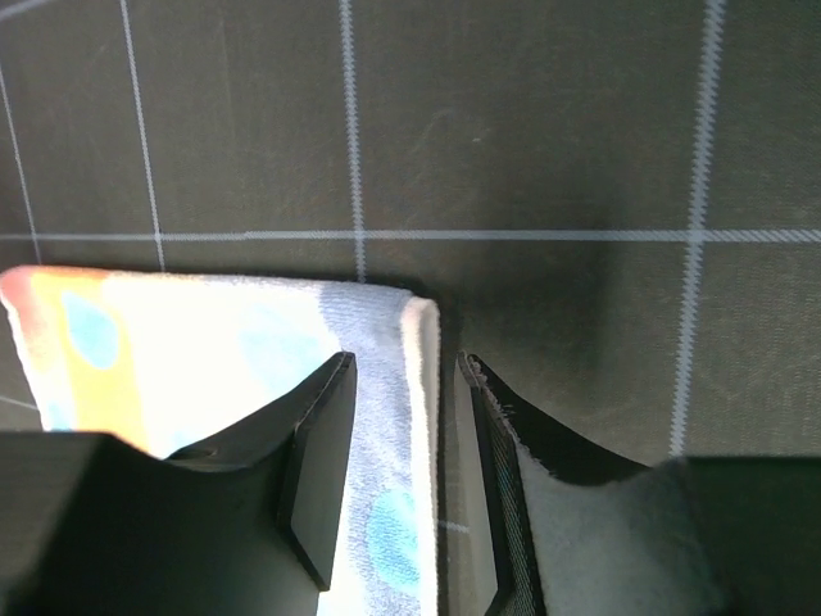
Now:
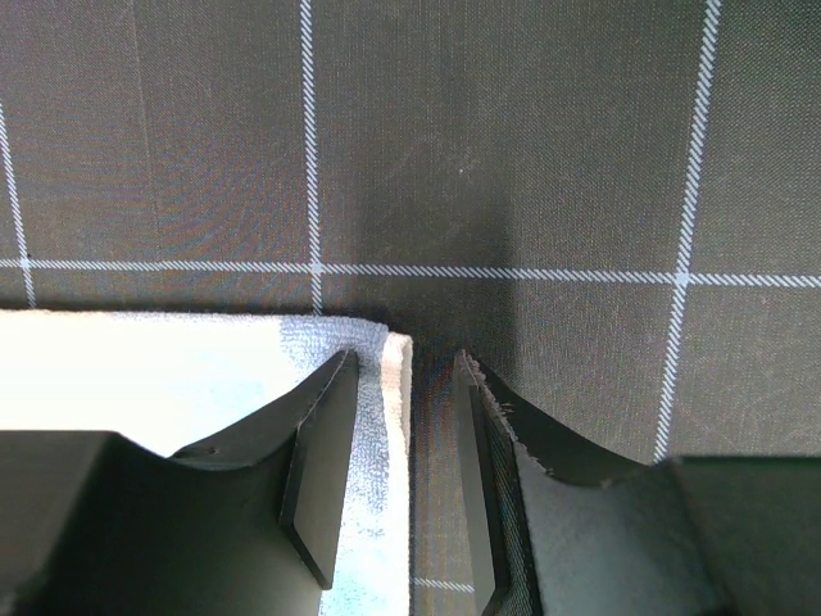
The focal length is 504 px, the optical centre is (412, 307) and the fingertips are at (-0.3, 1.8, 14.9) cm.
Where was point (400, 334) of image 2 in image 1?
[422, 298]
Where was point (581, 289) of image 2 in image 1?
[593, 248]
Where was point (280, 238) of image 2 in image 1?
[331, 209]
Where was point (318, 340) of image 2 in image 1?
[349, 307]
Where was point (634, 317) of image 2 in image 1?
[647, 276]
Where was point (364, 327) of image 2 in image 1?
[387, 294]
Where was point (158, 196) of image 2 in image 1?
[242, 178]
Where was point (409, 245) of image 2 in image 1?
[434, 211]
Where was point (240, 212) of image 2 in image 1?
[301, 188]
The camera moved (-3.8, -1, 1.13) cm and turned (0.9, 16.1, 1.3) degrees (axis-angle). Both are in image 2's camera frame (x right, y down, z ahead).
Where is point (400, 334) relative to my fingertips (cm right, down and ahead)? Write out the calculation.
Same point in image 1: (422, 298)
Lens distortion: small
Corrected for the turn = (422, 298) rotated by (-0.9, -16.1, -1.3) degrees = (277, 307)
Parallax in x = 277 − 400 = -123 px
Pixels from centre = 277 − 412 = -135 px
Depth = (focal length × move right − pixels from centre × move ahead) / parallax = (504 × (-3.8) − (-135) × 1.13) / (-123) = (-1915.2 − (-152.55)) / (-123) = -1762.65 / (-123) = 14.3 cm
Right of the camera = (x − centre x) × depth / focal length = (400 − 412) × 14.3 / 504 = -0.3 cm
Down from the camera = (y − centre y) × depth / focal length = (334 − 307) × 14.3 / 504 = 0.8 cm
Offset = (right, down, depth) − fingertips = (-0.3, 0.8, 14.3) − (-0.3, 1.8, 14.9) = (0.0, -1.0, -0.6) cm
Is that point where the fingertips would close? maybe
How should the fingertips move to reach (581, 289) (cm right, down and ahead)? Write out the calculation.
Same point in image 1: (593, 248)
Lens distortion: small
Corrected for the turn = (593, 248) rotated by (-0.9, -16.1, -1.3) degrees = (443, 257)
Parallax in x = 443 − 581 = -138 px
Pixels from centre = 443 − 412 = 31 px
Depth = (focal length × move right − pixels from centre × move ahead) / parallax = (504 × (-3.8) − 31 × 1.13) / (-138) = (-1915.2 − 35.03) / (-138) = -1950.23 / (-138) = 14.1 cm
Right of the camera = (x − centre x) × depth / focal length = (581 − 412) × 14.1 / 504 = 4.7 cm
Down from the camera = (y − centre y) × depth / focal length = (289 − 307) × 14.1 / 504 = -0.5 cm
Offset = (right, down, depth) − fingertips = (4.7, -0.5, 14.1) − (-0.3, 1.8, 14.9) = (5.0, -2.3, -0.8) cm
Is that point where the fingertips would close? no
